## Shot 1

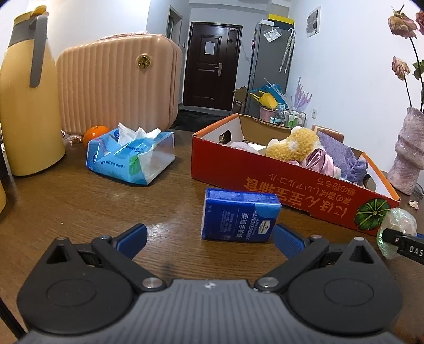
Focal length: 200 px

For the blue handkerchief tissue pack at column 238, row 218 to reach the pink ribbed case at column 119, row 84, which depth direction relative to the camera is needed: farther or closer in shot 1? farther
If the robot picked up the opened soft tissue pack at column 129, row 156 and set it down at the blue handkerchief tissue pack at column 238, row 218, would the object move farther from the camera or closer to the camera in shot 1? closer
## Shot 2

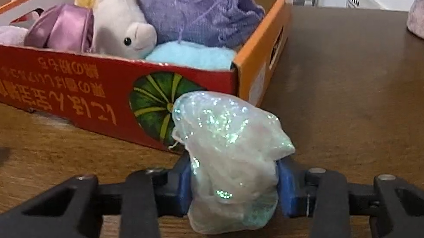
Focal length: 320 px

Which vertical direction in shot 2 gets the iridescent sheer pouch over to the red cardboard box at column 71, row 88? up
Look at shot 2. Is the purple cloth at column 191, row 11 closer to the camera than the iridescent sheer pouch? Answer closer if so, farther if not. farther
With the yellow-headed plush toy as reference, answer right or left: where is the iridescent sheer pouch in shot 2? right
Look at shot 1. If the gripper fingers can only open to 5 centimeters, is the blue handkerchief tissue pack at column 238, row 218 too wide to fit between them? yes
